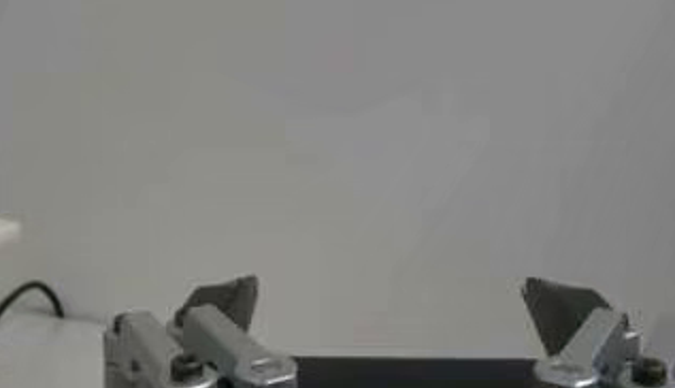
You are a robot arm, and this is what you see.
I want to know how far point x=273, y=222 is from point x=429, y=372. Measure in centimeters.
Roughly 45.3 centimeters.
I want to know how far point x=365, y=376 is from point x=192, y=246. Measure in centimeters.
Roughly 48.7 centimeters.
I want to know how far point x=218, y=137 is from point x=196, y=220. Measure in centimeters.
Roughly 7.7 centimeters.
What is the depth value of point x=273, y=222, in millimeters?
Around 612 millimeters.
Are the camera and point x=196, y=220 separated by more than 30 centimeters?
Yes.
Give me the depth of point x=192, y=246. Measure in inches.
Somewhere near 25.0 inches.
